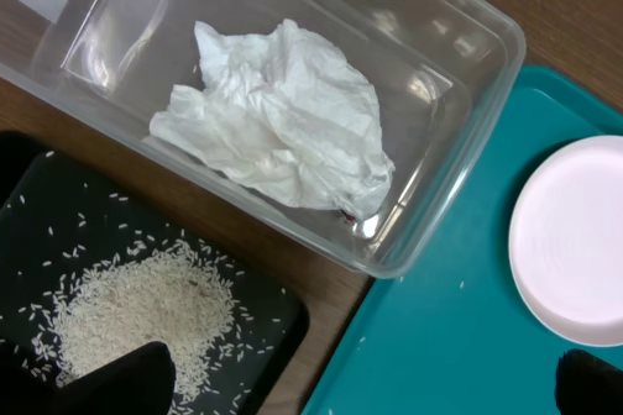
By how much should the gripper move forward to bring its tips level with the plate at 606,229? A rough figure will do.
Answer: 26cm.
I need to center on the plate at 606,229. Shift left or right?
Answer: Right.
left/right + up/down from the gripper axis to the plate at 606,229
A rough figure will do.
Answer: 22cm to the right / 10cm down.
